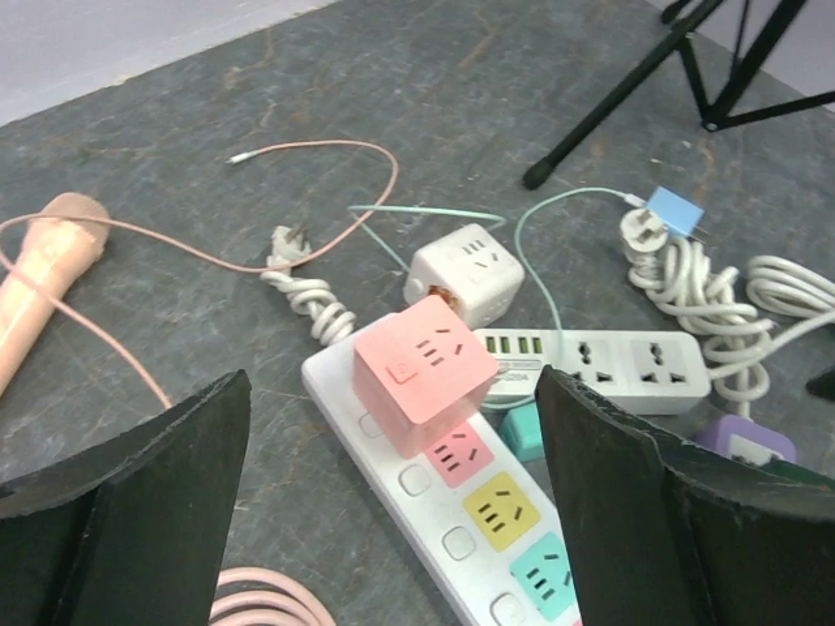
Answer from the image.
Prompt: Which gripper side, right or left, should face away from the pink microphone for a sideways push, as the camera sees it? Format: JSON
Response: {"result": "right"}

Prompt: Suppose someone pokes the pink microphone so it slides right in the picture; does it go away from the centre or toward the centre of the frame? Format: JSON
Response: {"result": "toward the centre"}

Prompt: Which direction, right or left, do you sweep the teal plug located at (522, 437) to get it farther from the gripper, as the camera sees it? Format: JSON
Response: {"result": "right"}

